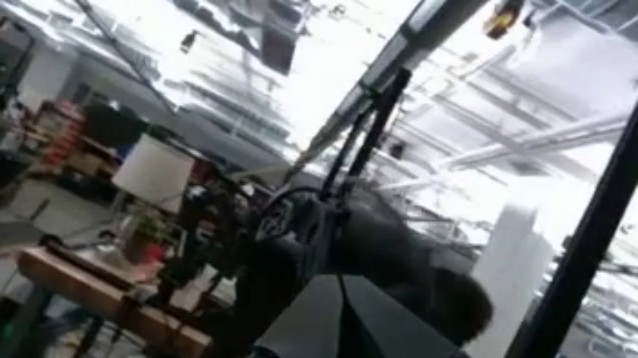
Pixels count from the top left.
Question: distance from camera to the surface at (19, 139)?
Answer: Looks like 5.43 m.

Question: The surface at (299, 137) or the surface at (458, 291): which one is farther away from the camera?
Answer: I'd go with the surface at (299, 137).

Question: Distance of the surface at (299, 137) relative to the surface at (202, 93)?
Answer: Just about 1.02 m.

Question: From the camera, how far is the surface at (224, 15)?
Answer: Approximately 5.23 m.

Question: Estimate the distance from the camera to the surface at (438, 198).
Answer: I'd say 5.49 m.

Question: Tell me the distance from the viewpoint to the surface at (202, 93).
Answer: I'd estimate 5.62 m.

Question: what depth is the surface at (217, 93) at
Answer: About 5.60 m.

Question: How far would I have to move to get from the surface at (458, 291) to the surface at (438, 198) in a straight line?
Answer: The distance is about 5.23 m.

